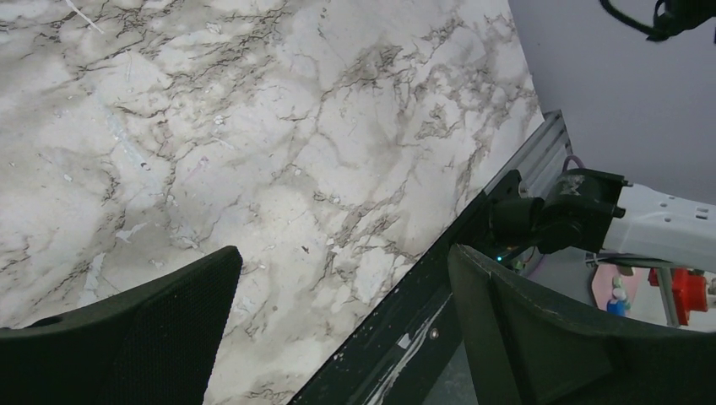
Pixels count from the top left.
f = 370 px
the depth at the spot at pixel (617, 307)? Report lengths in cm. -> Approximately 75.1 cm.
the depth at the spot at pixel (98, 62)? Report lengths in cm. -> Approximately 22.1 cm.
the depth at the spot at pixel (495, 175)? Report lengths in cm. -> Approximately 51.6 cm.
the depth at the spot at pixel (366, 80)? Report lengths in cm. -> Approximately 36.6 cm.
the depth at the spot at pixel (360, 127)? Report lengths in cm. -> Approximately 35.7 cm.
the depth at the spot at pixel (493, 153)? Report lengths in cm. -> Approximately 51.7 cm.
